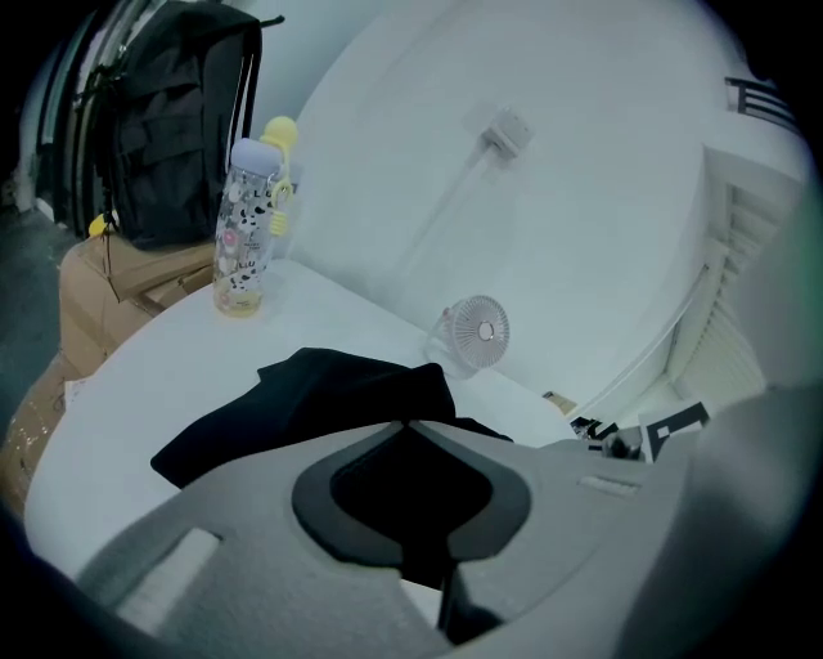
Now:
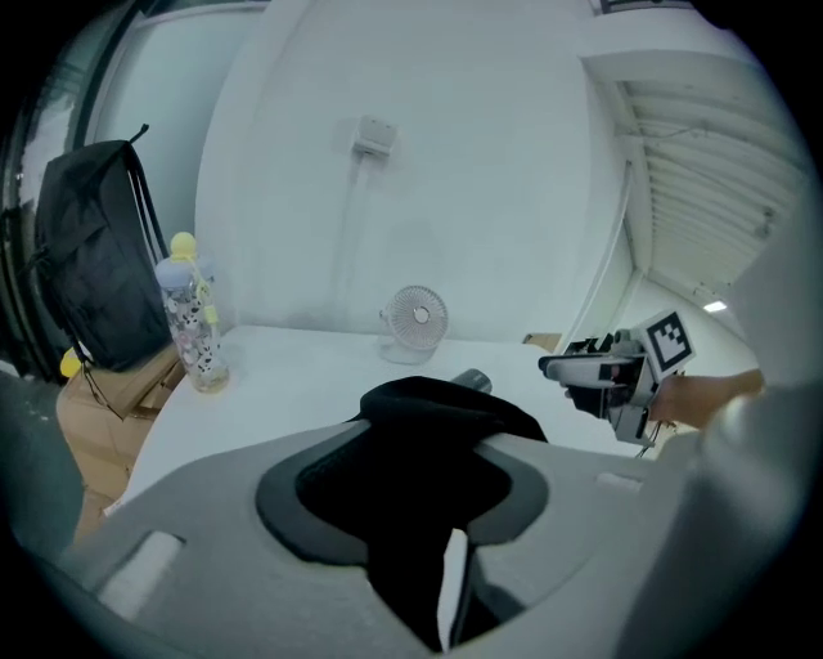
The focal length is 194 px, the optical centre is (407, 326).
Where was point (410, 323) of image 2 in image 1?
[472, 335]
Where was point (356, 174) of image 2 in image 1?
[476, 161]
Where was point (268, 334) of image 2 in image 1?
[315, 280]
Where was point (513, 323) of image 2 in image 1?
[548, 375]
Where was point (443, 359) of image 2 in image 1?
[478, 383]
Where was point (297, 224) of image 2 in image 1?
[396, 183]
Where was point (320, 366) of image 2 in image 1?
[361, 338]
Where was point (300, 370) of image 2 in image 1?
[338, 332]
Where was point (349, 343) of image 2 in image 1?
[394, 325]
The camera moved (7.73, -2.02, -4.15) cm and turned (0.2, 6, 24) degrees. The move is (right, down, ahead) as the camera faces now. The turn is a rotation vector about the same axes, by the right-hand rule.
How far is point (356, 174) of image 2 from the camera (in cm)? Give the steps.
Same point in image 1: (476, 161)
Lens distortion: too large to triangulate
Depth by eye: about 38.7 cm
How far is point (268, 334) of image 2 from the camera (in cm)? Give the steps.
Same point in image 1: (315, 280)
Lens distortion: too large to triangulate
Depth by eye: about 42.3 cm
